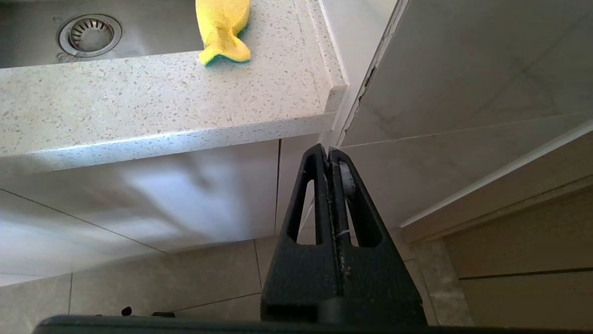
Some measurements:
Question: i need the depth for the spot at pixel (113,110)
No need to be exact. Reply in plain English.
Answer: The distance from the camera to the spot at pixel (113,110) is 29 centimetres.

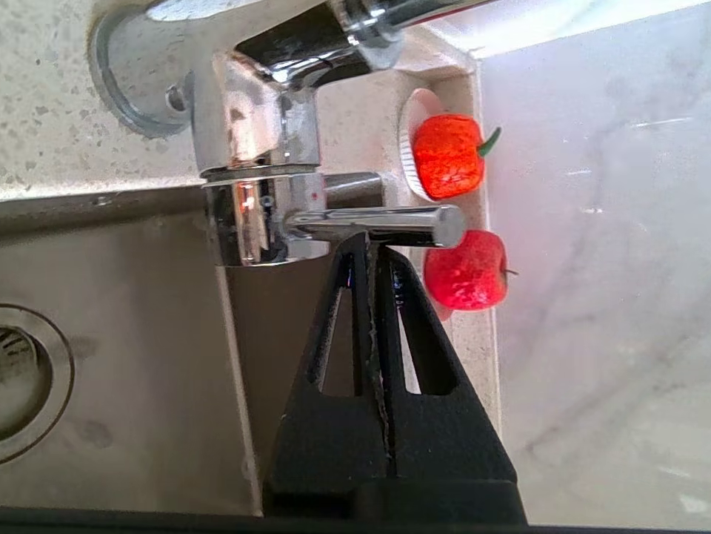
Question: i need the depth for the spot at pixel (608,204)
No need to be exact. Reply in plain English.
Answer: The distance from the camera to the spot at pixel (608,204) is 46 centimetres.

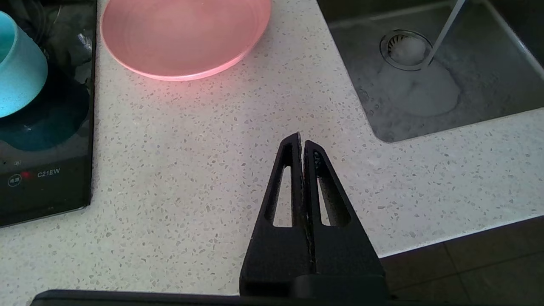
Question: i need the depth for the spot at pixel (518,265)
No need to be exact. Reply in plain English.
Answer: The distance from the camera to the spot at pixel (518,265) is 90 centimetres.

